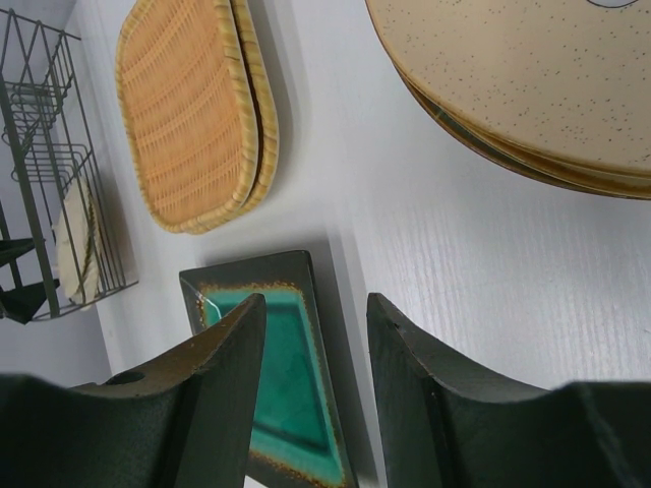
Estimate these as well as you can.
**How far ahead of the fingertips is the speckled cream round plate at 547,76, measured along the gripper's pointing direction?**
Roughly 3.4 centimeters.

**Looking at this frame, how far are the fingertips from the top woven plate at 184,92?**
Roughly 26.4 centimeters.

**Is the speckled cream round plate at 547,76 on the gripper's right or left side?**
Right.

**Is the teal plate at 297,451 within a radius of 60 centimeters around the gripper fingertips? Reply YES or NO.**
YES.

